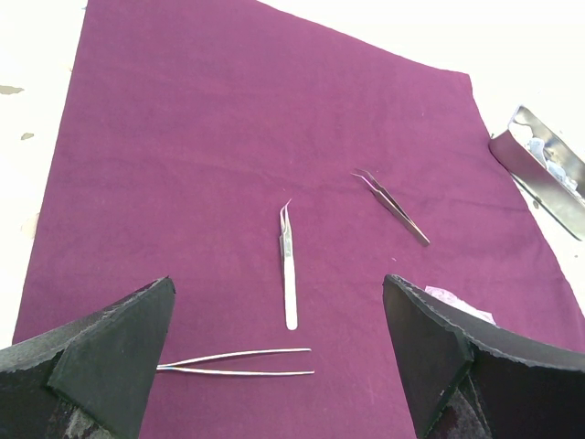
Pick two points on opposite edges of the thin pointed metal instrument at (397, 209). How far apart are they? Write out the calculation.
Real span ≈ 11.5 cm
Opposite edges: (356, 169), (429, 241)
Apparent span = √((429 - 356)² + (241 - 169)²) = 103 px
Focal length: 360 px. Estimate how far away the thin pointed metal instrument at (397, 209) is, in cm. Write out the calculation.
Depth = focal length × real span / apparent span = 360 × 11.5 / 103 = 40.2 cm
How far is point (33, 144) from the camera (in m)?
0.266
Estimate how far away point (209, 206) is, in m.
0.305
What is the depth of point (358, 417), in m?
0.271
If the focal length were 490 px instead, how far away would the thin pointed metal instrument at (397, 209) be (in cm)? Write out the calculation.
Depth = focal length × real span / apparent span = 490 × 11.5 / 103 = 54.7 cm
